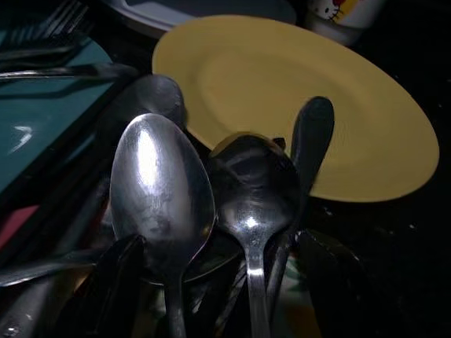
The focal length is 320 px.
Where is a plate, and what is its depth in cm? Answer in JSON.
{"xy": [245, 71], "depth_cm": 26.5}
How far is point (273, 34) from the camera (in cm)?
30.0
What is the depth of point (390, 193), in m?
0.186
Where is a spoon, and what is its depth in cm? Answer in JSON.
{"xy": [162, 197], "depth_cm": 12.2}
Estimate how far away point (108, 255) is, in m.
0.094
